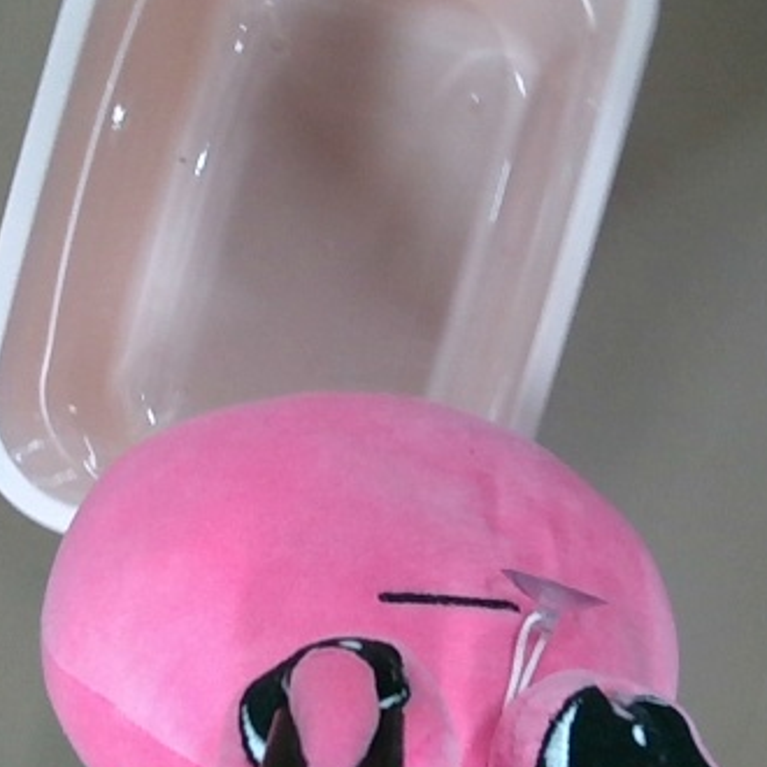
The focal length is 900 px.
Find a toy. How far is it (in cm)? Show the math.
Position in the image: (342, 556)
Opposite edges: (51, 695), (676, 640)
Span in the image = √((676 - 51)² + (695 - 640)²) = 627 px
Real span ≈ 15.3 cm
Depth = focal length × real span / span in the image = 900 × 15.3 / 627 = 22.0 cm
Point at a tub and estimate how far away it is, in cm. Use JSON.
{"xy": [338, 91], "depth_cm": 50.5}
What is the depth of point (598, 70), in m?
0.392
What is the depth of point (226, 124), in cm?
50.2
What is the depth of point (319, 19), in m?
0.503
